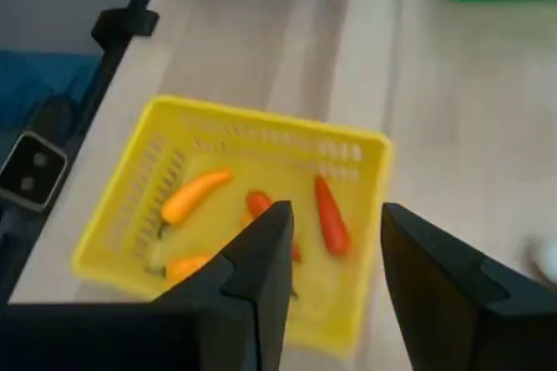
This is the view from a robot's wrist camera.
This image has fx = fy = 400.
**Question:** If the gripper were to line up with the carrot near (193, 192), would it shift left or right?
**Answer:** left

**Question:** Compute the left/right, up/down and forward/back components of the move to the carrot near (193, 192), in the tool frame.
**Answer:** left 3.2 inches; down 2.6 inches; forward 5.7 inches

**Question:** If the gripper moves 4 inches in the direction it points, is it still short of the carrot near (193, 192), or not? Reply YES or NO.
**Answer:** YES

